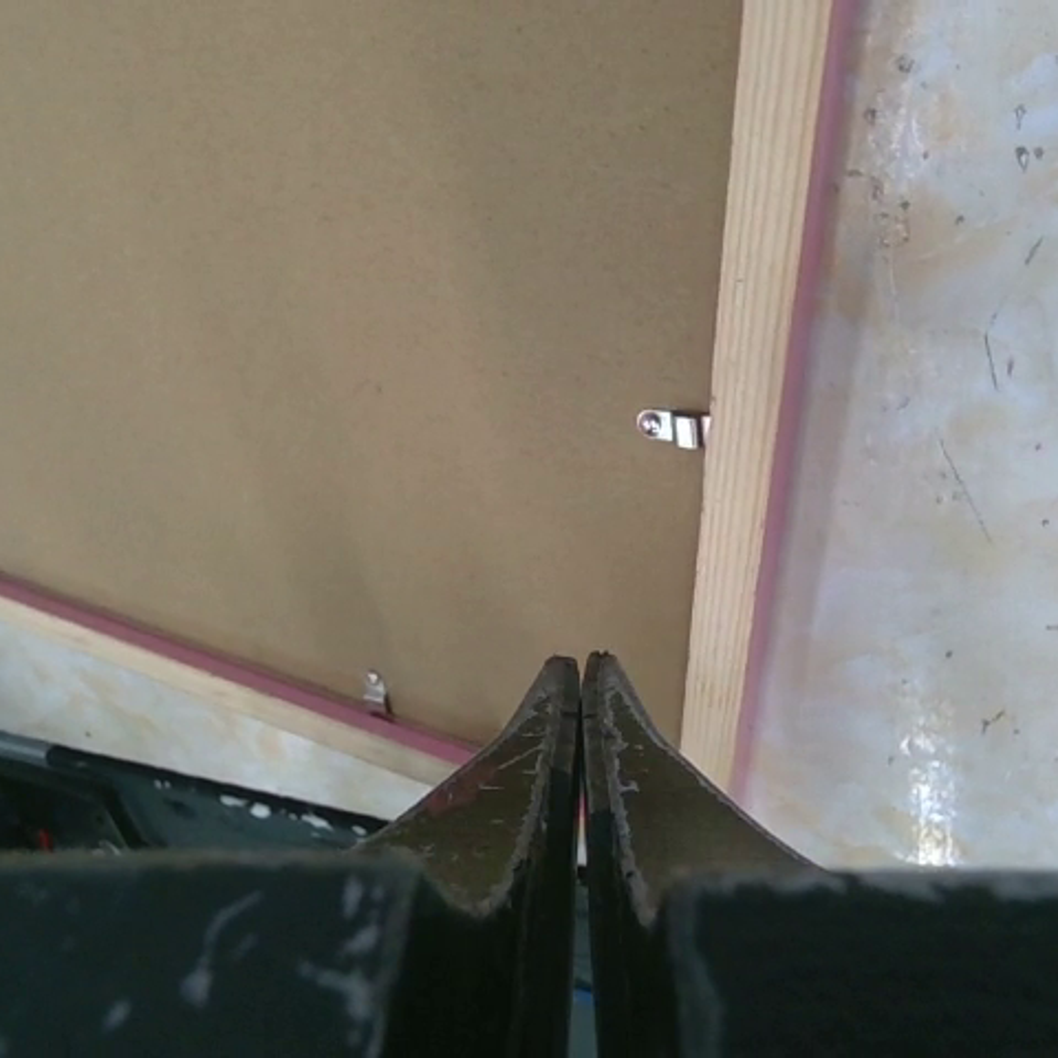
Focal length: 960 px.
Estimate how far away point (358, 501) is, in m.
0.29
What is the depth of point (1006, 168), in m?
0.18
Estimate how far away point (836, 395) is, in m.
0.21
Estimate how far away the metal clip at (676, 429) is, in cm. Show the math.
True size ≈ 1.8 cm
Opposite edges: (638, 429), (708, 429)
Size in the image = 708 − 638 = 70 px
Distance from the camera = focal length × true size / size in the image = 960 × 1.8 / 70 = 24.7 cm
